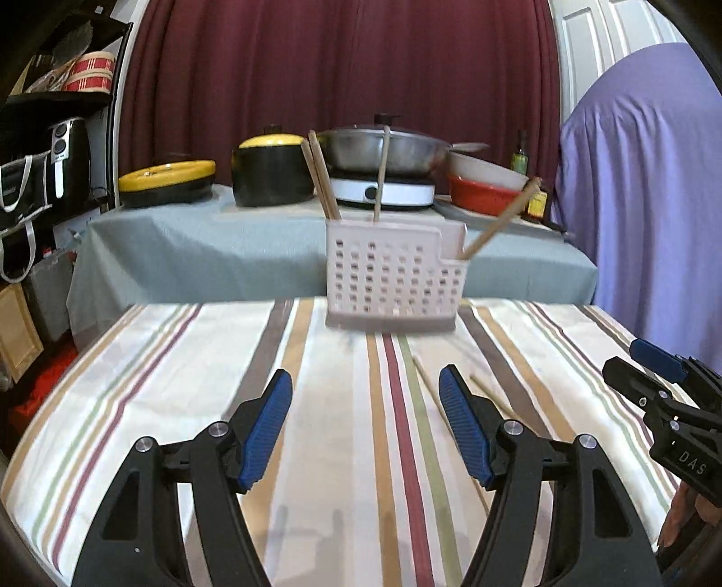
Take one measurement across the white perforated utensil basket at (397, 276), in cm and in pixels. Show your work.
True span: about 18.2 cm
Edges: (327, 275), (466, 275)
Span in pixels = 466 - 327 = 139 px
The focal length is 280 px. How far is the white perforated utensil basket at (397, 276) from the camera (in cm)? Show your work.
Distance from the camera = focal length * true span / span in pixels = 280 * 18.2 / 139 = 36.7 cm
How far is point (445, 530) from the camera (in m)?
0.144
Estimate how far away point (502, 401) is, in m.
0.262
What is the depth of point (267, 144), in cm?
50.7
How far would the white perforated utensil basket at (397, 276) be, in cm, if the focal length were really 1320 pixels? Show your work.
Distance from the camera = focal length * true span / span in pixels = 1320 * 18.2 / 139 = 172.8 cm
